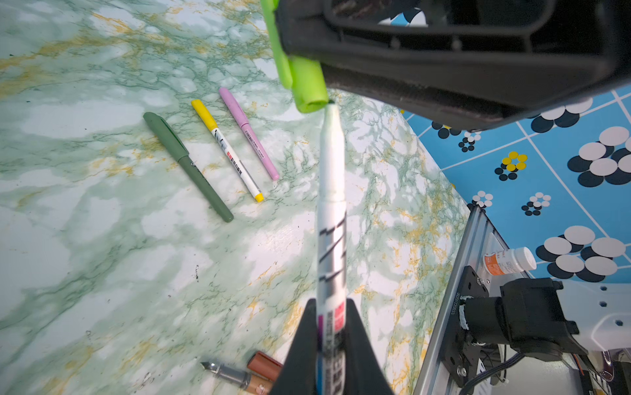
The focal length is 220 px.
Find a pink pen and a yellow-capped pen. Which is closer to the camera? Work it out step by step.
Pink pen: pixel (228, 99), depth ≈ 29.5 cm
Yellow-capped pen: pixel (202, 111), depth ≈ 26.8 cm
Comparison: 26.8 < 29.5
Closer: yellow-capped pen
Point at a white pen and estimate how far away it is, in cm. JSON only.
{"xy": [331, 196], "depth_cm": 7.0}
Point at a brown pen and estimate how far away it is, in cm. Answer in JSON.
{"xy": [244, 380], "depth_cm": 19.1}
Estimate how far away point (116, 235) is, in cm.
19.1
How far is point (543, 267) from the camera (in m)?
0.570
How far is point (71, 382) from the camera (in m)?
0.151
